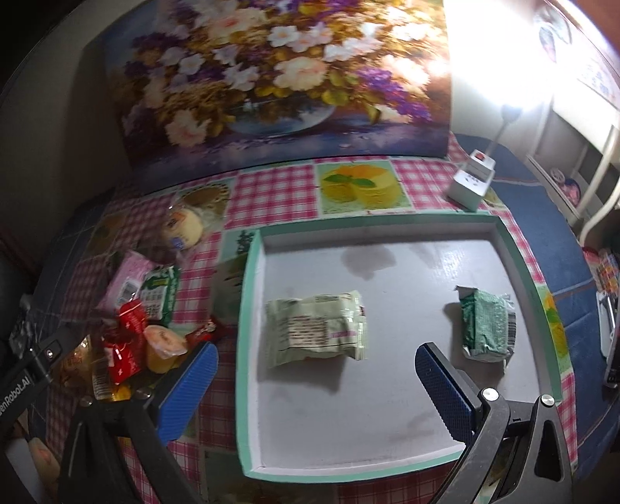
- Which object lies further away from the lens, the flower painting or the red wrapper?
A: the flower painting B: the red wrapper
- A
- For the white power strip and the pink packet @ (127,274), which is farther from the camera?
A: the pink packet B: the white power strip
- B
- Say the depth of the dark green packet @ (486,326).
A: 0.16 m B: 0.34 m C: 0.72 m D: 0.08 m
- A
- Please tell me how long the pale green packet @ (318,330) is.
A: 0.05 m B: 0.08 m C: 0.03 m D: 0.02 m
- B
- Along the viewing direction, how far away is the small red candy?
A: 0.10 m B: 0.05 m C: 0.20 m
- C
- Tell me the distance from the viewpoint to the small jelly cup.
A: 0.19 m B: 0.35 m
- A
